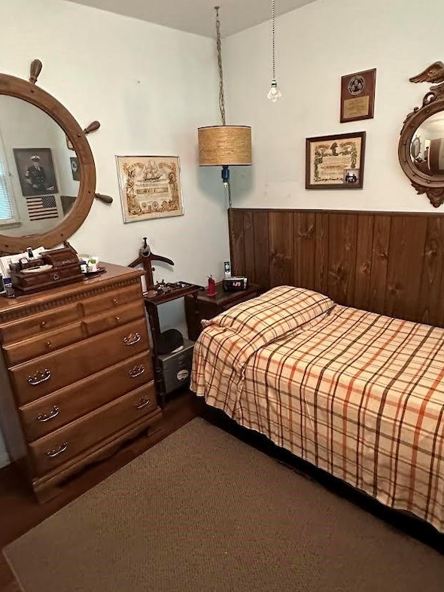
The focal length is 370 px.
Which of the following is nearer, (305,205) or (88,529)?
(88,529)

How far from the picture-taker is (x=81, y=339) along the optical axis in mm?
1814

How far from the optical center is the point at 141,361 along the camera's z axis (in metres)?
2.10

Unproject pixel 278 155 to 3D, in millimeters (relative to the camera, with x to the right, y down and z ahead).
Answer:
(411, -1029, 2730)

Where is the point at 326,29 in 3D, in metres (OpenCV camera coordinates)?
(0.64, -1.64, 2.29)

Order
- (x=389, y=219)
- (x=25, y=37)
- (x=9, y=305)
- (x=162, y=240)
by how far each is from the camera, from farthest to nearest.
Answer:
1. (x=162, y=240)
2. (x=389, y=219)
3. (x=25, y=37)
4. (x=9, y=305)

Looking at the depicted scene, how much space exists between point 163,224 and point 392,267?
61.9 inches

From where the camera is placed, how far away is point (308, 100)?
2.48m

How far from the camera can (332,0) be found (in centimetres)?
222

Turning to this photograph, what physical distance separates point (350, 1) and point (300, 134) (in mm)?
749

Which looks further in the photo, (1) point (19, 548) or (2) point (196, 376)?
(2) point (196, 376)

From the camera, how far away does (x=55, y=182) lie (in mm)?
2089

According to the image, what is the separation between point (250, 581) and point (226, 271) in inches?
79.8

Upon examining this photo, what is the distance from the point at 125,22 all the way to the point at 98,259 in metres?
1.45

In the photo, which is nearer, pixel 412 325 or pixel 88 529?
pixel 88 529

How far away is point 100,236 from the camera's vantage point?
2.34 metres

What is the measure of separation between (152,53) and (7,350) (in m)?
2.06

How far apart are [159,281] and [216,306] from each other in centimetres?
47

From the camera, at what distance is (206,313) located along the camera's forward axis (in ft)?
8.93

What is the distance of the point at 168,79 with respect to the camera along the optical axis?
2555mm

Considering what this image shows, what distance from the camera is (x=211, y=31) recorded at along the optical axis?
8.66 ft

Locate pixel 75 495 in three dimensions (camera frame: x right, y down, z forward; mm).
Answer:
(-728, 990, 1849)

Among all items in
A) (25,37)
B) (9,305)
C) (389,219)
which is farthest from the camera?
(389,219)
